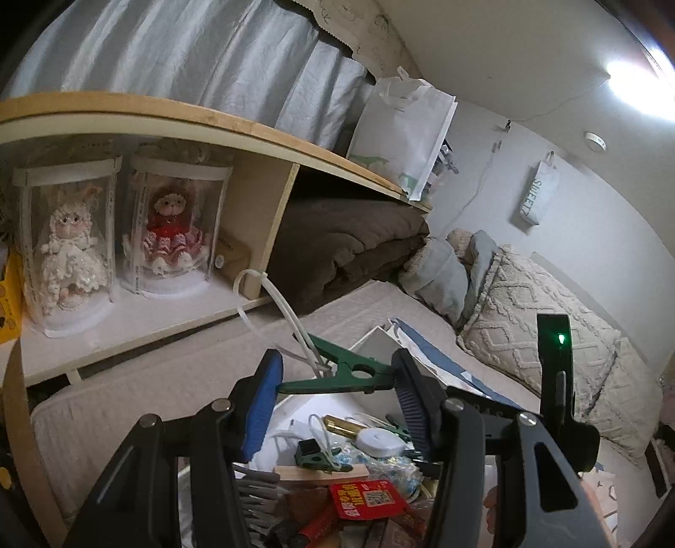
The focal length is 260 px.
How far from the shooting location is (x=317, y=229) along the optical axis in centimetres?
45.7

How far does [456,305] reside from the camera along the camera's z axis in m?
0.81

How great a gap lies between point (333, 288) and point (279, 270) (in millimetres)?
133

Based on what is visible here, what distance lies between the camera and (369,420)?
1.043ft

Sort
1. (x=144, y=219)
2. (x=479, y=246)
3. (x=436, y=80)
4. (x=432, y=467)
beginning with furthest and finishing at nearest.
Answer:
(x=436, y=80)
(x=479, y=246)
(x=144, y=219)
(x=432, y=467)

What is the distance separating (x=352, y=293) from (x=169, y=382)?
0.52 metres

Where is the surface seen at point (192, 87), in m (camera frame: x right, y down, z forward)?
(-0.297, -0.423, 0.356)

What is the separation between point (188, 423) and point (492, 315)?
0.83m

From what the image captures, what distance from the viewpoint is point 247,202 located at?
0.39 metres

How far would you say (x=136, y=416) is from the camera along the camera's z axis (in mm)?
200

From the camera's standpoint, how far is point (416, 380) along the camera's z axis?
0.09 meters

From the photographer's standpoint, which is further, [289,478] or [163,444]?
[289,478]

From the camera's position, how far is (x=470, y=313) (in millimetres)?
780

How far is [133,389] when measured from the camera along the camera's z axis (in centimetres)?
22.4

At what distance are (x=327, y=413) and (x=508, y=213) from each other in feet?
3.96

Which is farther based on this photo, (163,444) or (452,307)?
(452,307)

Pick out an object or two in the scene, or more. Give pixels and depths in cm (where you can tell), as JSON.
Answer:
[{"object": "green plastic clip", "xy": [341, 373], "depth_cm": 11.0}, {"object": "white zip tie", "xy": [285, 308]}]

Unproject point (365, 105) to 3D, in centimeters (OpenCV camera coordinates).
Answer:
(10.7, -62.5, 71.6)
